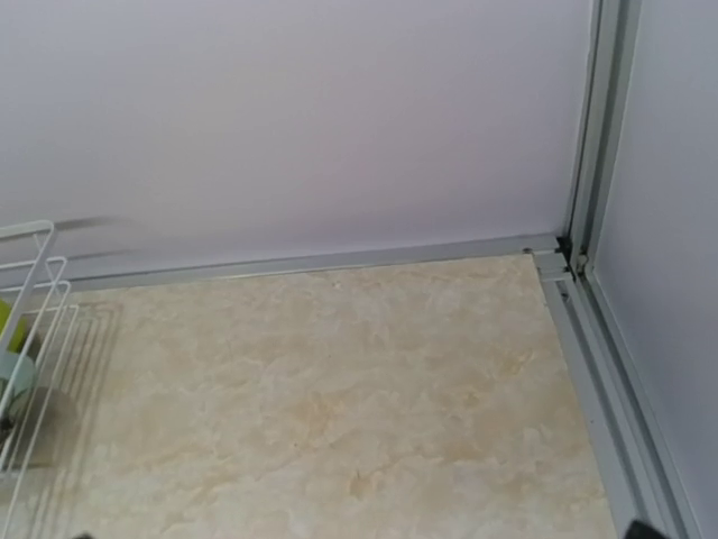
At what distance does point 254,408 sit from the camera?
46.3 centimetres

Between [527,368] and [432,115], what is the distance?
23.9cm

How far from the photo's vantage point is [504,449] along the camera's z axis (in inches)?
16.17

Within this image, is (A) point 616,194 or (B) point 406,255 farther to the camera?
(B) point 406,255

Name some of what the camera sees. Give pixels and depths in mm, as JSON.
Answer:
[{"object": "metal rail", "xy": [595, 371], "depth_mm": 464}]

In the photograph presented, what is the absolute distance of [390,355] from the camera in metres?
0.489

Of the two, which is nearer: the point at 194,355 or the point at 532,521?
the point at 532,521

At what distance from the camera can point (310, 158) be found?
537mm

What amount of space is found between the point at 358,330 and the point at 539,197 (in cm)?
23.5

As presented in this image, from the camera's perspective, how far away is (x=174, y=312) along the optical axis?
21.88 inches

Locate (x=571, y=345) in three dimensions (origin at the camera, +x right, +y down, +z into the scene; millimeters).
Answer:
(192, 66, 483)

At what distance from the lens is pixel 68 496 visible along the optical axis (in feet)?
1.355

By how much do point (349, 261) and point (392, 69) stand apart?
0.204m

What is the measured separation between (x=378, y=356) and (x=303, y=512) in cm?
15.1

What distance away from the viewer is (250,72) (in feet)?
1.563

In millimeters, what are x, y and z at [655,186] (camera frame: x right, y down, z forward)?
(243, -67, 425)

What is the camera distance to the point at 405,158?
0.539 m

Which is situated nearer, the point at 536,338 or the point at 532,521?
the point at 532,521
